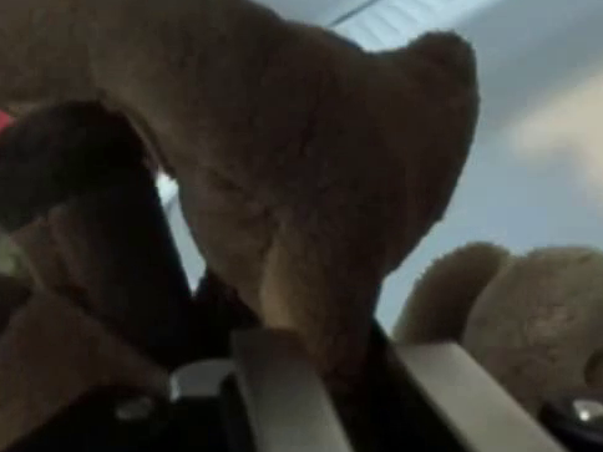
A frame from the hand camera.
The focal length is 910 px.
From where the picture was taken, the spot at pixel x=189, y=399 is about 127 millimeters away.
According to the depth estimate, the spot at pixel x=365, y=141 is 139 millimeters from the camera.
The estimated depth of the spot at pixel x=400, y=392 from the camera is 139 millimeters.
